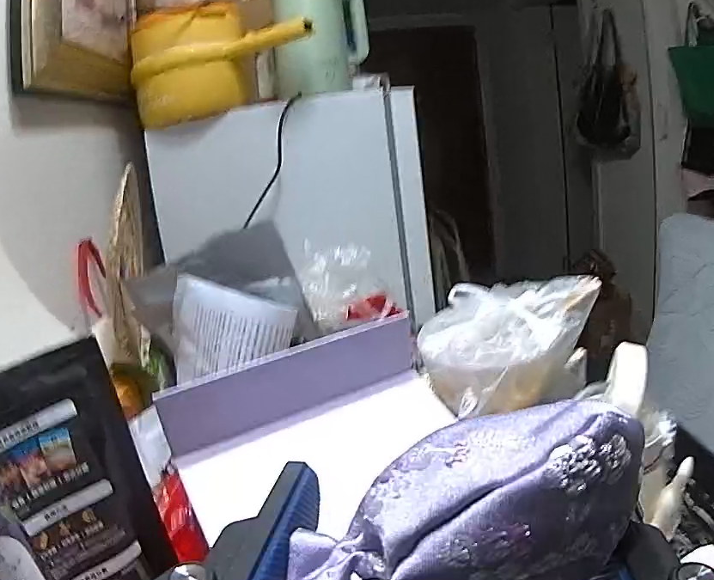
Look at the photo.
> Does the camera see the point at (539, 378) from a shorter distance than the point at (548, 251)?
yes
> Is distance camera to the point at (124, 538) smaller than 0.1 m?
no
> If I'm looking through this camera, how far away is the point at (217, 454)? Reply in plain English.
About 0.38 m from the camera.
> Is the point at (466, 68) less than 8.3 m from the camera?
yes
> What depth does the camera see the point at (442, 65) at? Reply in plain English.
3.54 m or so.
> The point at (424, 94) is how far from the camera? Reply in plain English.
Maybe 3.60 m.
